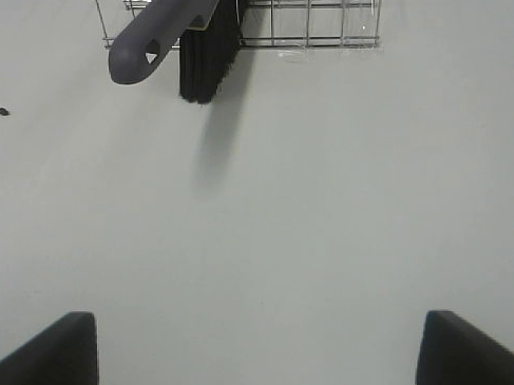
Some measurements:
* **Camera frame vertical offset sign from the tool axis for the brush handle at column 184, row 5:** up
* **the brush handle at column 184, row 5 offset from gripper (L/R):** left: 0.049 m
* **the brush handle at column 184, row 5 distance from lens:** 0.407 m
